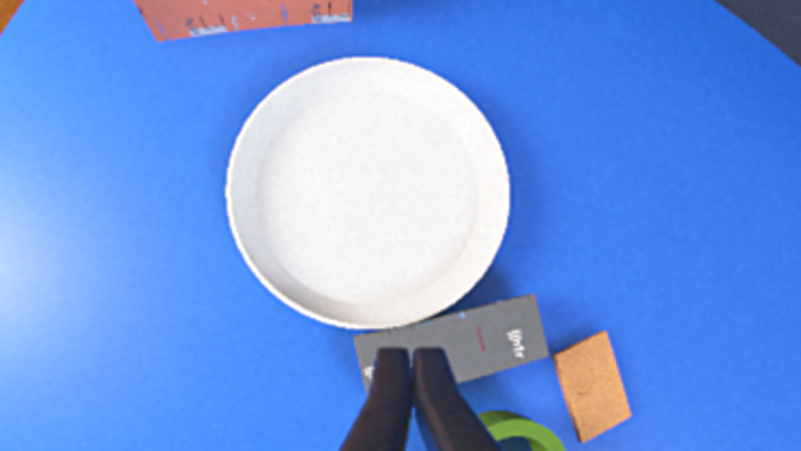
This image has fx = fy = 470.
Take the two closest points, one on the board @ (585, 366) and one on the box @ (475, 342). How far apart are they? 0.017 m
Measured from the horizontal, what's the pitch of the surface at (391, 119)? 0°
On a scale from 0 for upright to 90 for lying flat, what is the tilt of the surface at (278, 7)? 0°
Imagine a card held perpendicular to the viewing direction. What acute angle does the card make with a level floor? 14°
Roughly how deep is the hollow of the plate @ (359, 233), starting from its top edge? 0.023 m
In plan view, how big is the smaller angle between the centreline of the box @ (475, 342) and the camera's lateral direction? 13°
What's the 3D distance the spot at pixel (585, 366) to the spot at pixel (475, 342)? 0.118 m
